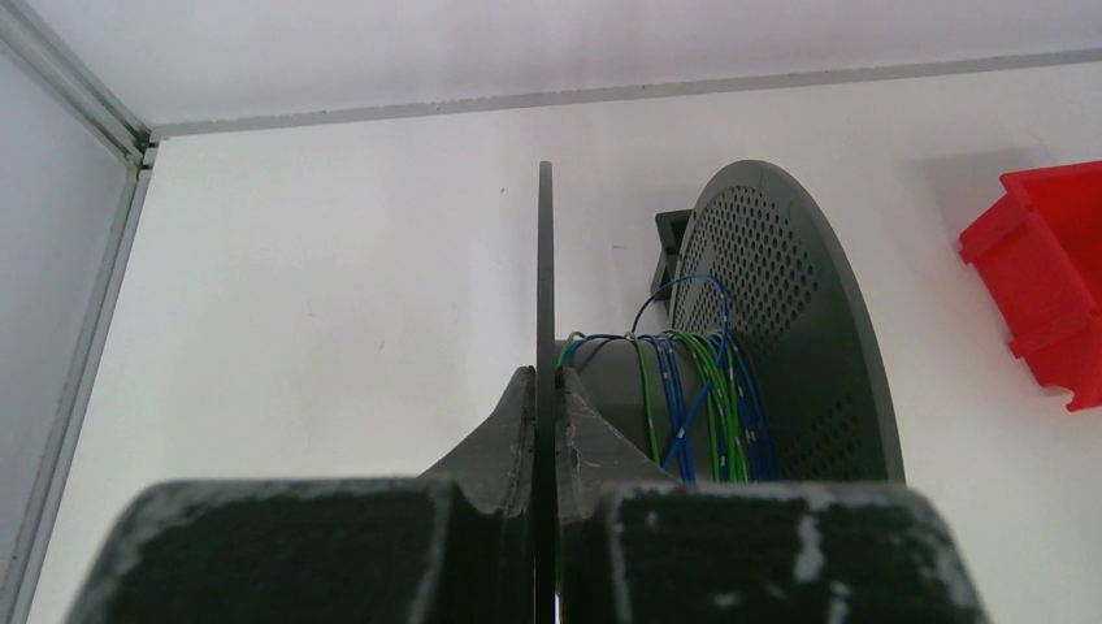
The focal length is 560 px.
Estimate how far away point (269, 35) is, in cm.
51.6
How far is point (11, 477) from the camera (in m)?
0.45
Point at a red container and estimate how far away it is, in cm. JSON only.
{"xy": [1031, 246], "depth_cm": 42.4}
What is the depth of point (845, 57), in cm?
59.4
